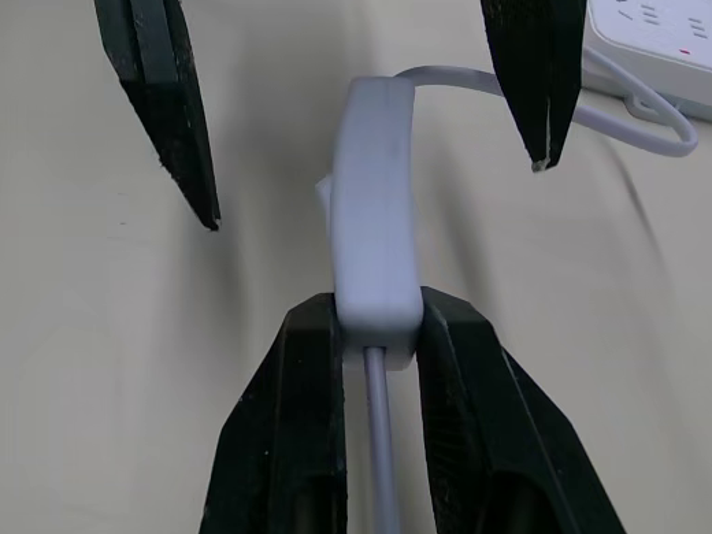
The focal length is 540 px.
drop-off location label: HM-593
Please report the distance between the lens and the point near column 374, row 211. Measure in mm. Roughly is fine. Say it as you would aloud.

ninety-two millimetres

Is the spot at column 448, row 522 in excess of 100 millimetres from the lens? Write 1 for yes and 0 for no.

0

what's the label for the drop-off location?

HM-593

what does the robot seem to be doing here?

handling a corded white device

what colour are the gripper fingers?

black

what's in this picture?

a black gripper is holding a white, rounded block with a cord coming out of it above a pale surface, with part of a white power strip in the top right corner.

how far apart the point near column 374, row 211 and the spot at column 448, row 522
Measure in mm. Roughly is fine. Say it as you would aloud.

forty-eight millimetres

